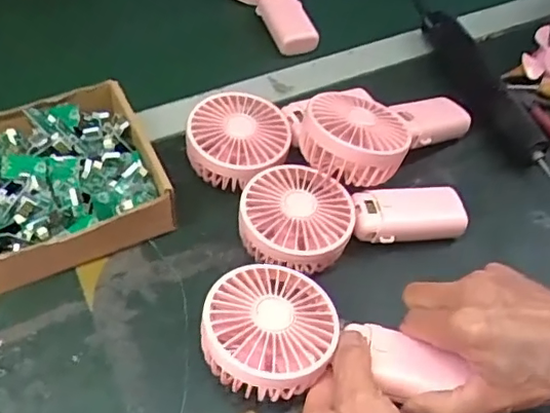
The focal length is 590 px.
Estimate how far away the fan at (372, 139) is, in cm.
51.9
